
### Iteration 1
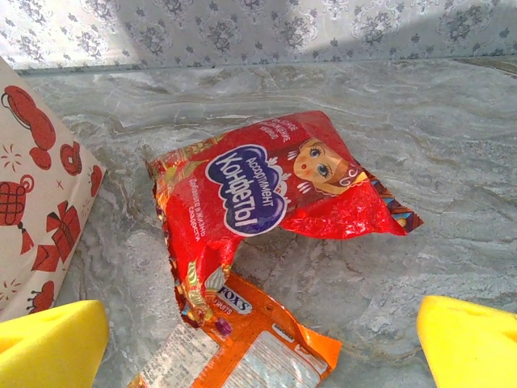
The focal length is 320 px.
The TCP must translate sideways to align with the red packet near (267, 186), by 0.006 metres right.

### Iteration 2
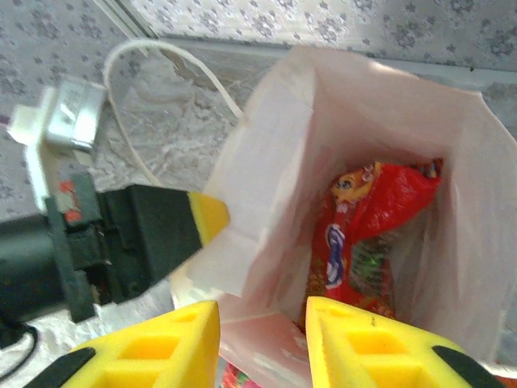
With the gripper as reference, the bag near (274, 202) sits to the right.
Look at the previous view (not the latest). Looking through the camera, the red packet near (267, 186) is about 0.263 metres away.
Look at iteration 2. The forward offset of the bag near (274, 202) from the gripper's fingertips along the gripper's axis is 0.134 metres.
